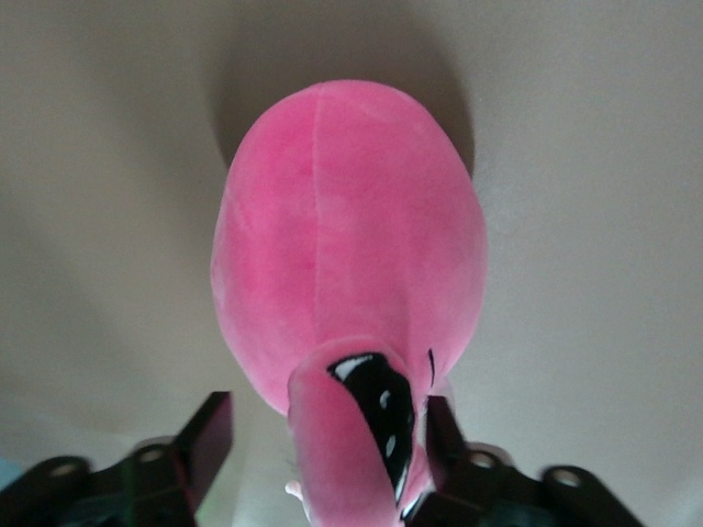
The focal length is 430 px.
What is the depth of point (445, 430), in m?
0.129
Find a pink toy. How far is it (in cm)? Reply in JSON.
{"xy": [347, 273], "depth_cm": 14.4}
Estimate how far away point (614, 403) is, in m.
0.373
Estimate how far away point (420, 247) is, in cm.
15.2
